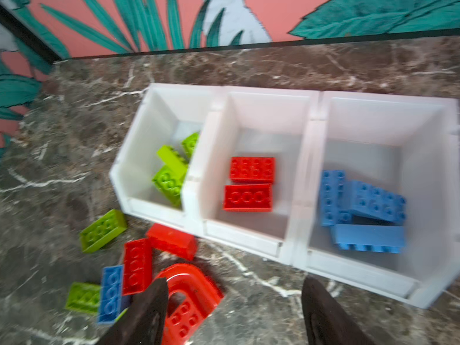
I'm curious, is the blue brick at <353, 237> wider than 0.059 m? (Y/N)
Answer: N
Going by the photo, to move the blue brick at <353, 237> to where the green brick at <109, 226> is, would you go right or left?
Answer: Left
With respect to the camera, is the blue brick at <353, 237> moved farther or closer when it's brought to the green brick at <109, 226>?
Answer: Farther
